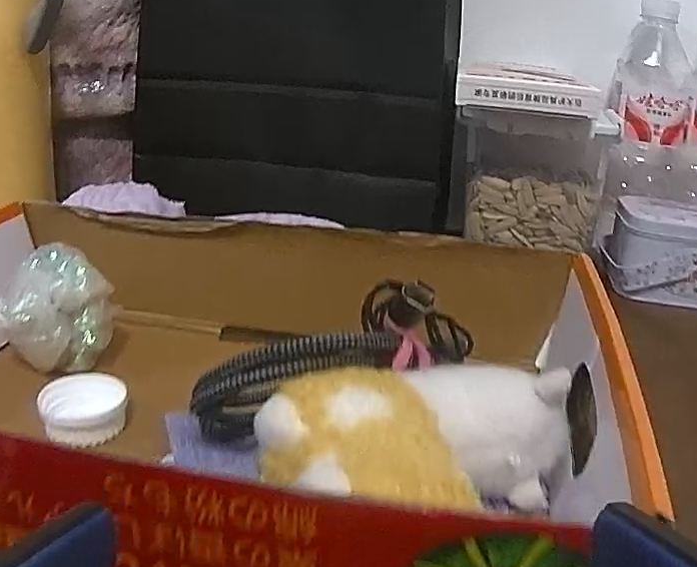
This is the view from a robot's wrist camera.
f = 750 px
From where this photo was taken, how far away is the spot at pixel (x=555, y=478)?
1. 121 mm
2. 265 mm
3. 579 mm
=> 2
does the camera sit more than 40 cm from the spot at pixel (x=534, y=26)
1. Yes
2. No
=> 1
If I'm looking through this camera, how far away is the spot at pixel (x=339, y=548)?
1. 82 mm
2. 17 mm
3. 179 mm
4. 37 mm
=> 3
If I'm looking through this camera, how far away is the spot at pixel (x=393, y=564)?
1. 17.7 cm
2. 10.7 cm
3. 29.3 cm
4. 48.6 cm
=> 1
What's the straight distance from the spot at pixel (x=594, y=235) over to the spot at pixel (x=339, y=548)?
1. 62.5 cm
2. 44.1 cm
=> 2
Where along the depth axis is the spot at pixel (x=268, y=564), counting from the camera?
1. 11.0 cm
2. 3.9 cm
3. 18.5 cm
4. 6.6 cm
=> 3
